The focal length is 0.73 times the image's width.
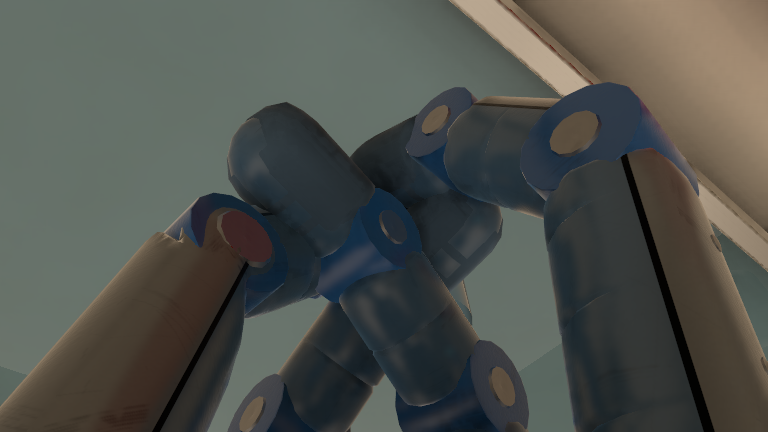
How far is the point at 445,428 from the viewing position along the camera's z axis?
0.315 feet

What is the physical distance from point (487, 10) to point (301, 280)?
15.5 cm

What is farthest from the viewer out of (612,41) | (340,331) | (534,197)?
(612,41)

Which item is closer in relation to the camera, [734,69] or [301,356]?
[301,356]

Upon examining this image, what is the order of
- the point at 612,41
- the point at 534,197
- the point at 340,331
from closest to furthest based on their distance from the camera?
the point at 534,197, the point at 340,331, the point at 612,41

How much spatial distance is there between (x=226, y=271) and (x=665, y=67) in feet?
0.881

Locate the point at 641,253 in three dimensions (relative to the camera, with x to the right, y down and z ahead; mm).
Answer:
(26, 4, 58)

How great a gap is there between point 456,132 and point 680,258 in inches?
1.85

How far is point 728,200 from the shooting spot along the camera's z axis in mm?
300

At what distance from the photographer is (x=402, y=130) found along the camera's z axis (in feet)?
0.358

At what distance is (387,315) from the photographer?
9.4cm

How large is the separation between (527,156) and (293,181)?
0.036 m

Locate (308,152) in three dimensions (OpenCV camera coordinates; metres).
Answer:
(-0.012, -0.010, 0.090)

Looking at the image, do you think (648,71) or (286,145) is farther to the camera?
(648,71)

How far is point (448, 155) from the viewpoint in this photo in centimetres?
9.7

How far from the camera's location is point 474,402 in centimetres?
9.2

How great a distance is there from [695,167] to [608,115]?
0.880ft

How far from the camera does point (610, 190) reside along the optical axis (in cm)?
6.5

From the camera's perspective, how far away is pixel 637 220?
0.060 m

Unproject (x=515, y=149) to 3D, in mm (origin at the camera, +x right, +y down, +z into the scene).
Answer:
(19, -10, 83)

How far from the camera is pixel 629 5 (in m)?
0.255
